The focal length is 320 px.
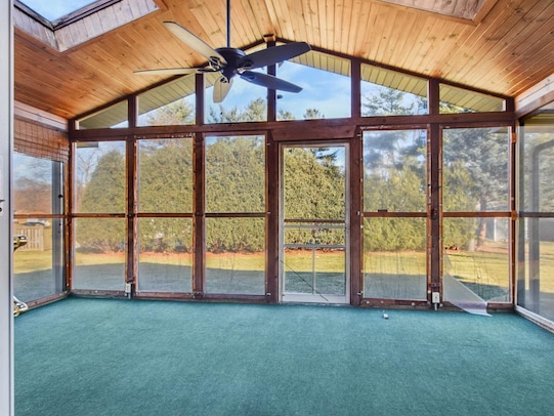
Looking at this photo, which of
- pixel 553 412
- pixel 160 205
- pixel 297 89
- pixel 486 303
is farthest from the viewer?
pixel 160 205

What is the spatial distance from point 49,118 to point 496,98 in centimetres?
616

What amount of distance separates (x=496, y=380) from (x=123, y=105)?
18.2 ft

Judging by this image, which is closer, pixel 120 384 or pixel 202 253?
pixel 120 384

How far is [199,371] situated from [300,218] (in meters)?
2.56

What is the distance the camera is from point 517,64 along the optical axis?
11.2ft

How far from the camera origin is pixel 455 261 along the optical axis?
167 inches

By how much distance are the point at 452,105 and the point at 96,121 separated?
5155 mm

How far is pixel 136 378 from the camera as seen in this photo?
2469 mm

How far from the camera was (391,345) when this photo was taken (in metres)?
3.08

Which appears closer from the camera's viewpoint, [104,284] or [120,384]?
[120,384]

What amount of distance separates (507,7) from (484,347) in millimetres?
2994

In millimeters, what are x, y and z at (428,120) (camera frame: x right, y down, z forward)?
(2032, -1174, 4326)

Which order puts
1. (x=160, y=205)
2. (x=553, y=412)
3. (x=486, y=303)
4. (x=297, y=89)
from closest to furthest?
(x=553, y=412), (x=297, y=89), (x=486, y=303), (x=160, y=205)

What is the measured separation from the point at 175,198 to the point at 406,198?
130 inches

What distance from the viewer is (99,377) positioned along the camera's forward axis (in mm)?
2487

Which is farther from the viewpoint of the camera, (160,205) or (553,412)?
(160,205)

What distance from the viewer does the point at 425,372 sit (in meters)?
2.55

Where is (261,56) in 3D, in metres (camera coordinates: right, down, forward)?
(-0.12, -1.22, 2.63)

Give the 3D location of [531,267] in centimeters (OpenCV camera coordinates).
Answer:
(303, 71, 382)

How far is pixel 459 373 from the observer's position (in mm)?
2543

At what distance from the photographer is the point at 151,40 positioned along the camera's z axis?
152 inches

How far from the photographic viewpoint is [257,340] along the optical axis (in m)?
3.20
